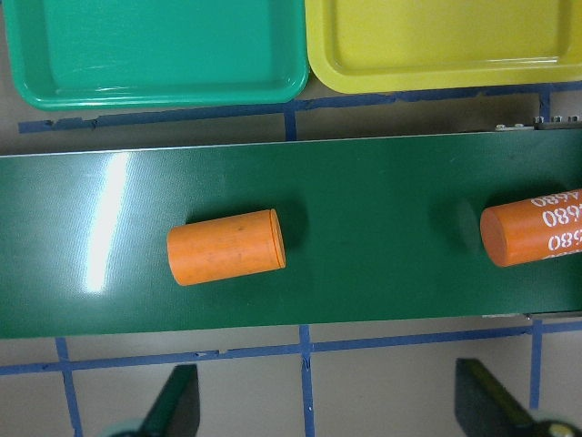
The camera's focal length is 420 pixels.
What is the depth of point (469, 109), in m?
0.389
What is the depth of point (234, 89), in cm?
36.7
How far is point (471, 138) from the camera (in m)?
0.325
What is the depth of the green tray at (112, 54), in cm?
35.3
